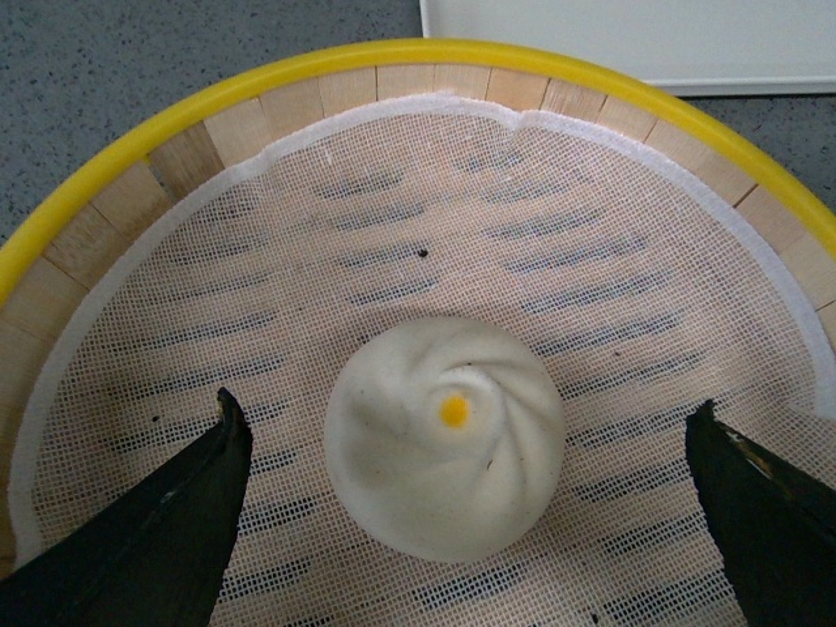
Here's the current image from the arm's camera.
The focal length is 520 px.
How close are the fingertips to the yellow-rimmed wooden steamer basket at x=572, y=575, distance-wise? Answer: 0.055 m
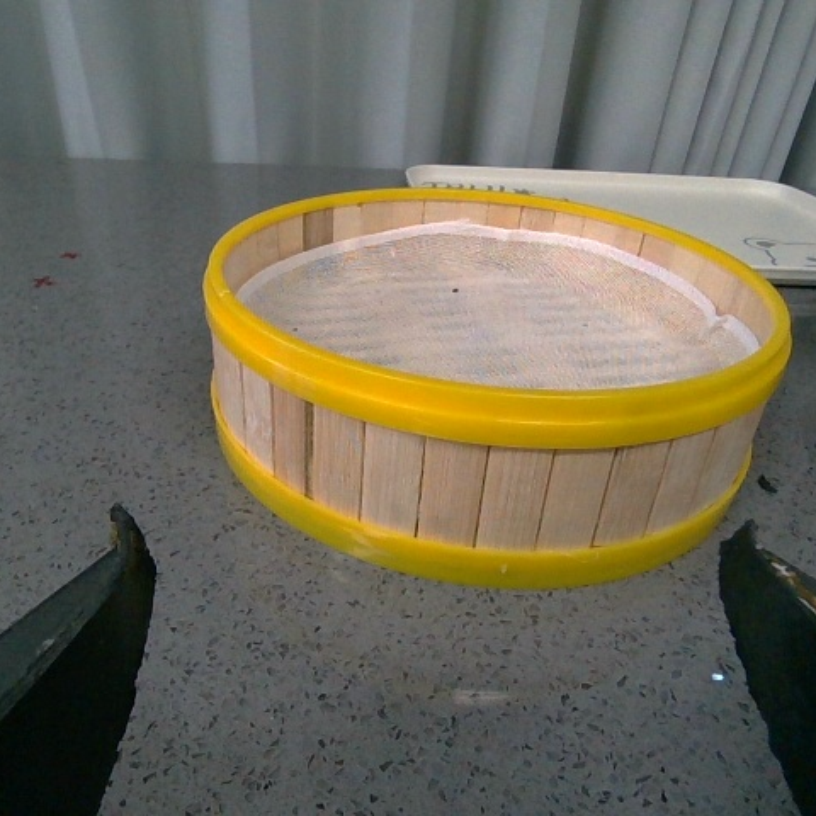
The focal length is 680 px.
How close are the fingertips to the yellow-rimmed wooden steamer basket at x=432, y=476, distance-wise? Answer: 0.087 m
